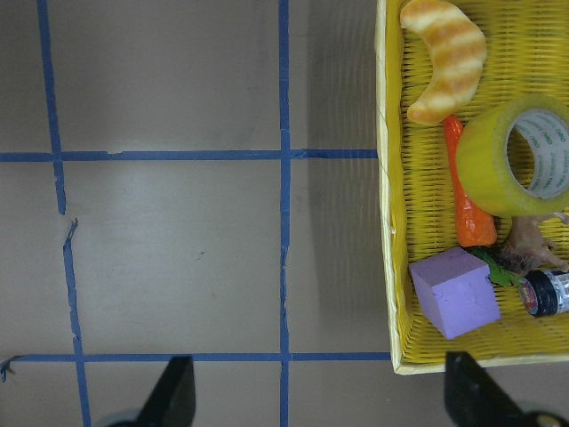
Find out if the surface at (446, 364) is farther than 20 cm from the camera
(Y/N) N
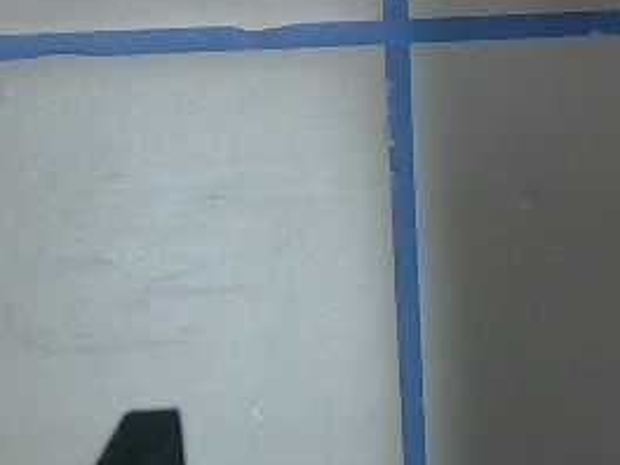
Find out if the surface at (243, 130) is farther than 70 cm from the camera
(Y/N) N
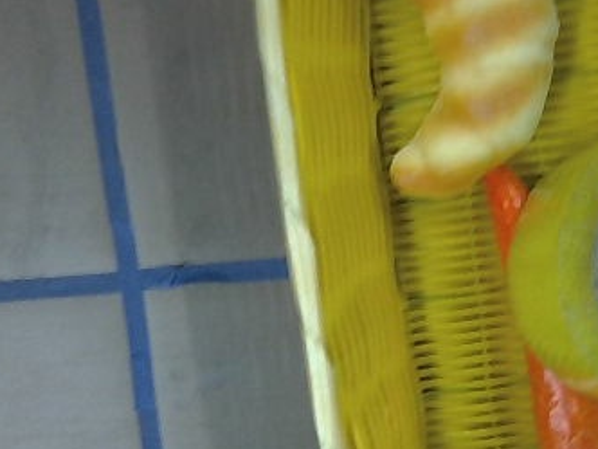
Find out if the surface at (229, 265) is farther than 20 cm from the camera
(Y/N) Y
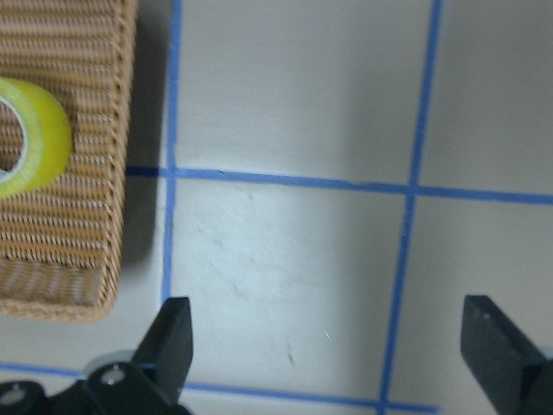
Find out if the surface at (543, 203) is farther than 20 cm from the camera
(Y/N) Y
